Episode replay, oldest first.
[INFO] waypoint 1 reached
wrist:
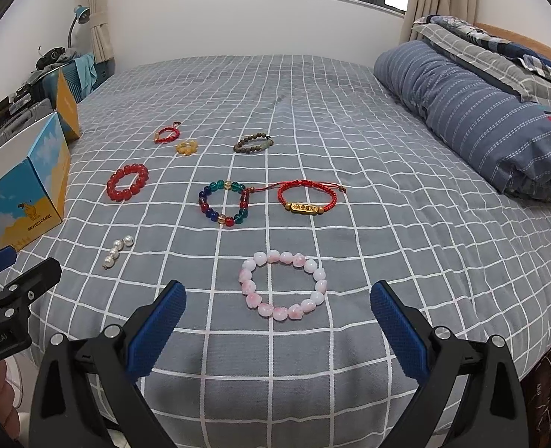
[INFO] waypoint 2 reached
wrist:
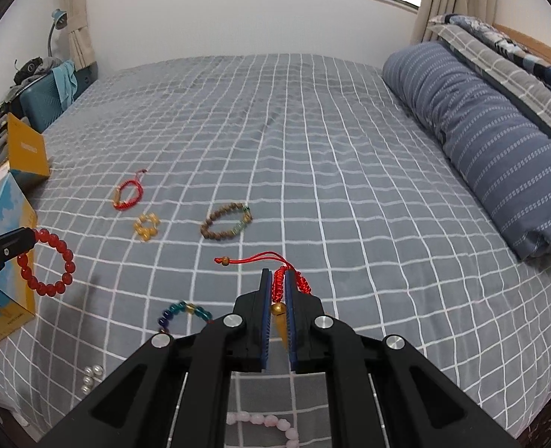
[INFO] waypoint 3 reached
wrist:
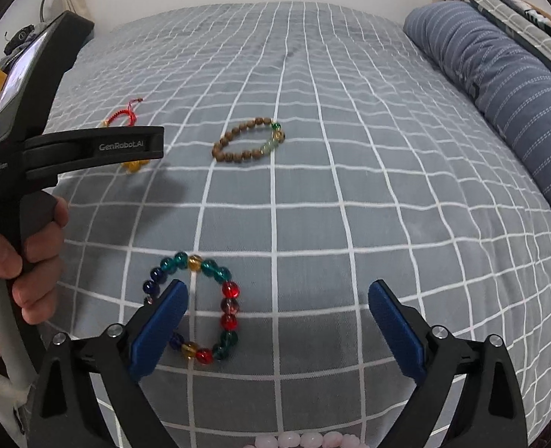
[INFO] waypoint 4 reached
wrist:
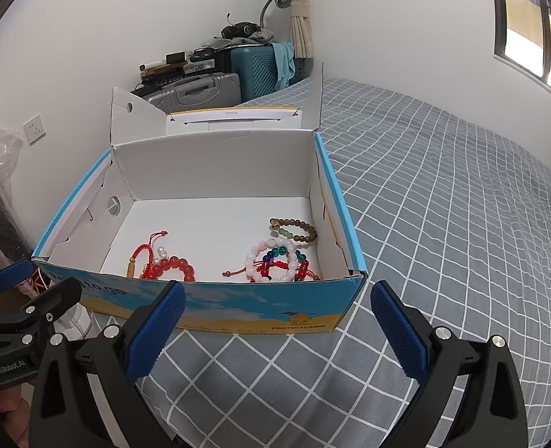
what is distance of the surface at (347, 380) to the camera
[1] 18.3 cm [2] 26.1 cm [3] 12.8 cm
1
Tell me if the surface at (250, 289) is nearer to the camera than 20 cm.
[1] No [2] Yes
2
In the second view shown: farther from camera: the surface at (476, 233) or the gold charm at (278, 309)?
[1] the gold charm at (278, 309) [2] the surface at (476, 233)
2
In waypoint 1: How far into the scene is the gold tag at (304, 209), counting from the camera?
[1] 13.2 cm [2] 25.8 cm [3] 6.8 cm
2
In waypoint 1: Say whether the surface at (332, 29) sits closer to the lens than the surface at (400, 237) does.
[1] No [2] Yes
1
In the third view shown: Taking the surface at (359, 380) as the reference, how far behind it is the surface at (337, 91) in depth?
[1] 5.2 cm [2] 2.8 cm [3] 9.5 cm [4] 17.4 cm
4
